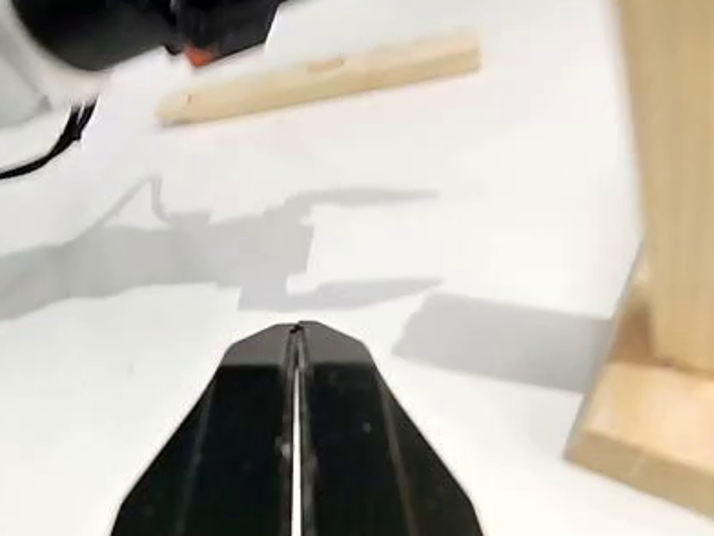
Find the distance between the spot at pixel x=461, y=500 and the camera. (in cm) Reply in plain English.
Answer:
Along the camera's viewing axis, the spot at pixel x=461, y=500 is 6.2 cm out.
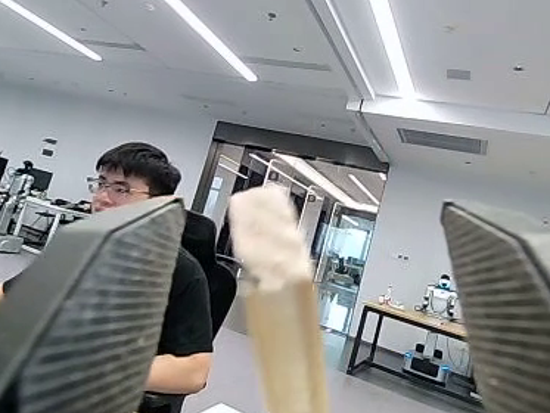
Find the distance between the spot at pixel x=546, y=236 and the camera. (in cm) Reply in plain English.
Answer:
Along the camera's viewing axis, the spot at pixel x=546, y=236 is 6.3 cm out.
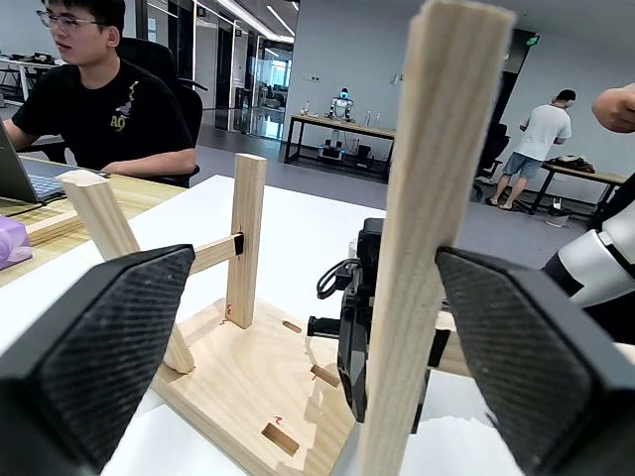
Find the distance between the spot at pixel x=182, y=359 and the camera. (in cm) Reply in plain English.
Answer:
Along the camera's viewing axis, the spot at pixel x=182, y=359 is 31.4 cm out.
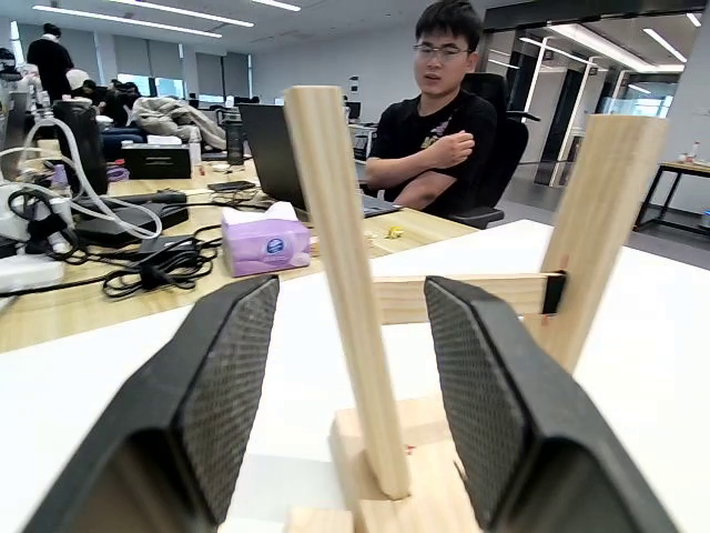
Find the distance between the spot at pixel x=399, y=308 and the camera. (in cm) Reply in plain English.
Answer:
Along the camera's viewing axis, the spot at pixel x=399, y=308 is 16.5 cm out.
